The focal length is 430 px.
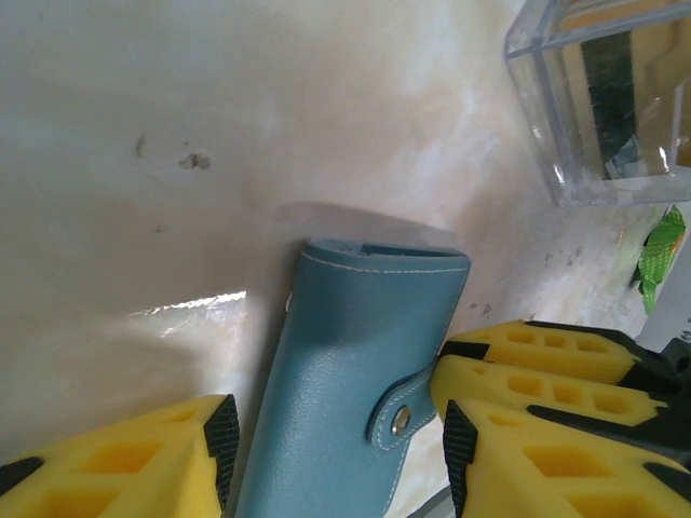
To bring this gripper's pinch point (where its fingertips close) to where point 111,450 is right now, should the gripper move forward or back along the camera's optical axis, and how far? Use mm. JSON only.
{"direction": "back", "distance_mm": 24}

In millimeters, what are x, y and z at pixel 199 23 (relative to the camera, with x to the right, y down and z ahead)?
(-23, -39, 68)

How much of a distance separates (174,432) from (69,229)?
3.8 cm

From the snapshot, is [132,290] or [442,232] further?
[442,232]

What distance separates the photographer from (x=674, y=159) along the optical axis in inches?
6.47

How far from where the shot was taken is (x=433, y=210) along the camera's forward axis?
5.25 inches

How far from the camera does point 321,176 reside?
98 mm

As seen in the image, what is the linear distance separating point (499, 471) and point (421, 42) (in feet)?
0.31

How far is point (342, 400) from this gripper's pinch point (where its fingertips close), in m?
0.02

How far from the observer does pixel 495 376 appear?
0.13 m

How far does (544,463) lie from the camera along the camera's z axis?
0.07 m

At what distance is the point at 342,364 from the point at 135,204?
6.0 cm

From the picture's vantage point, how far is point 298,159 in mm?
92

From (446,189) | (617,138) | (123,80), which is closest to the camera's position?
(123,80)

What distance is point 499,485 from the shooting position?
65 mm

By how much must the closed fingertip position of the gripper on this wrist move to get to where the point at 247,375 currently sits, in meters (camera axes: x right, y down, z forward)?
(-0.023, -0.006, 0.012)

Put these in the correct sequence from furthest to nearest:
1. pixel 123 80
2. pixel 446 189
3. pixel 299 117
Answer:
pixel 446 189, pixel 299 117, pixel 123 80

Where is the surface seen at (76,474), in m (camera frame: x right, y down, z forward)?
(-0.038, 0.030, 0.060)

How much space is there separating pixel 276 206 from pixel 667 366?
14.8 centimetres

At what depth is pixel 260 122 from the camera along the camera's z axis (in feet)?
0.27

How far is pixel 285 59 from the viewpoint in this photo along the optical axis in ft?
0.27

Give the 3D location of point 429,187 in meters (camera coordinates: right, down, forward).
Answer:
(0.027, -0.023, 0.127)

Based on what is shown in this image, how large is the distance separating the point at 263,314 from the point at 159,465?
44 millimetres

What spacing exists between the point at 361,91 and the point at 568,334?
124 millimetres

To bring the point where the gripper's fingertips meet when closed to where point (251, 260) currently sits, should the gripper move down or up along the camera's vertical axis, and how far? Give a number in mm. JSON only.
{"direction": "up", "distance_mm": 35}

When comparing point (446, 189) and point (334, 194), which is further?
point (446, 189)
